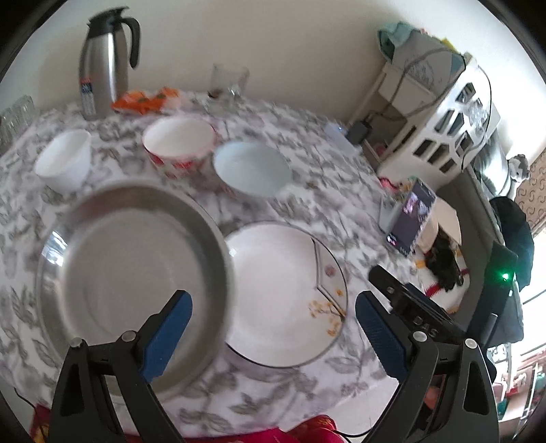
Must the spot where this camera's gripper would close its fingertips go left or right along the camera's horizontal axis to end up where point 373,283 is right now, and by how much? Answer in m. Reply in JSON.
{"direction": "right", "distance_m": 0.097}

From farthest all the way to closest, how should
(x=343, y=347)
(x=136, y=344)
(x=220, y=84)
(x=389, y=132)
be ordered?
(x=389, y=132) > (x=220, y=84) > (x=343, y=347) > (x=136, y=344)

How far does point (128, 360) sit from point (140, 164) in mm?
328

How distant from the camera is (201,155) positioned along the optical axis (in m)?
0.263

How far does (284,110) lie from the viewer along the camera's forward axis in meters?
0.508

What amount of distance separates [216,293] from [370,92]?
0.717m

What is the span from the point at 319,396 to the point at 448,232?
1.713 ft

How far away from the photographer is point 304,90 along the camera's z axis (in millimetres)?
518

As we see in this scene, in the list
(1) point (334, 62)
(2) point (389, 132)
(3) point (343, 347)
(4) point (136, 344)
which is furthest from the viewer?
(2) point (389, 132)

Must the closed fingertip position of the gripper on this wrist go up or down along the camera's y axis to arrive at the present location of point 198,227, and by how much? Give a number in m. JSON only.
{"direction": "up", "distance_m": 0.042}

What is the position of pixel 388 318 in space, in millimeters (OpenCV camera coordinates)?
(53, 38, 79)

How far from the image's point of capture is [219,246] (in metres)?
0.199

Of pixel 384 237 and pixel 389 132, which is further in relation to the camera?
pixel 389 132

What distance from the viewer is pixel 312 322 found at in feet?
0.819

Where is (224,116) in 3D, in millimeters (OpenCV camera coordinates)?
(-108, -264, 406)

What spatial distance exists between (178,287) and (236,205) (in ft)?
0.497

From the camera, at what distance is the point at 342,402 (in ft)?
0.672

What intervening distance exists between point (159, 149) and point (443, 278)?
2.203 ft

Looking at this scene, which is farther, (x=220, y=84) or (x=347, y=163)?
(x=347, y=163)

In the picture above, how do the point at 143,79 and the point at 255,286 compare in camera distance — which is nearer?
the point at 255,286

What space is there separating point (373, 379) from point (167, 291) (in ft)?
1.015

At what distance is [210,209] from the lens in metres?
0.288

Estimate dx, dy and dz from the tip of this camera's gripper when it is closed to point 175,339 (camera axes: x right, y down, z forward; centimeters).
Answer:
(-4.5, 1.5, -4.9)

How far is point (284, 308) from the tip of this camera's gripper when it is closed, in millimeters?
136

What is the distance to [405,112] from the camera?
0.418 metres

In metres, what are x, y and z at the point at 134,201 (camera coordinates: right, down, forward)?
(-0.162, -0.039, 0.206)

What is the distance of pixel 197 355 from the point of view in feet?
0.516
